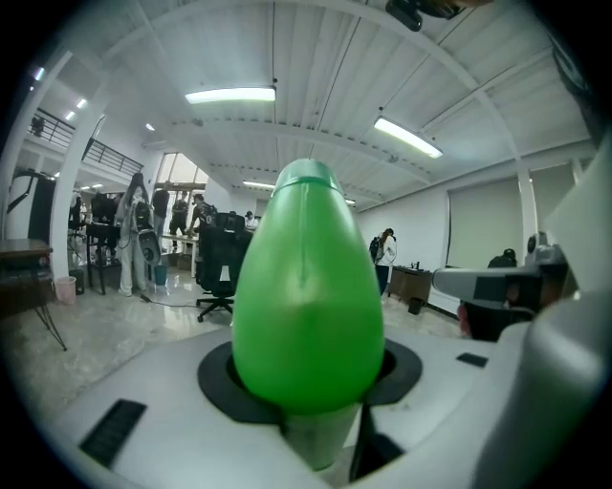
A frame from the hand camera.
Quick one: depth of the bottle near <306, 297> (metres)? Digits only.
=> 0.08
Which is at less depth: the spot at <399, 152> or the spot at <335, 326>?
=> spot at <335, 326>
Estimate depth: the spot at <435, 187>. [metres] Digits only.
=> 2.67
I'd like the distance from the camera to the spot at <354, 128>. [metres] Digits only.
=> 1.91
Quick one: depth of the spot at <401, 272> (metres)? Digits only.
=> 3.02
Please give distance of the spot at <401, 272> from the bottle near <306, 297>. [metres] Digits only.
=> 3.71
